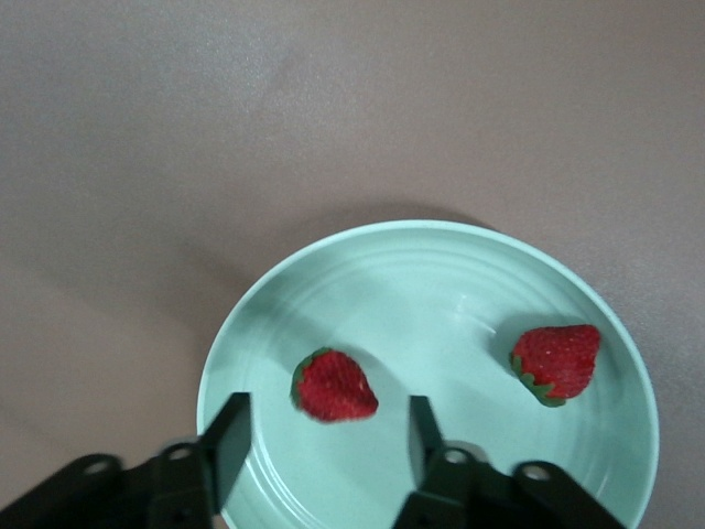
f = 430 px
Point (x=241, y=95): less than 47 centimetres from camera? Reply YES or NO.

YES.

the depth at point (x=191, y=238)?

0.210 metres.

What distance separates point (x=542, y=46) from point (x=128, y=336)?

0.240 metres.

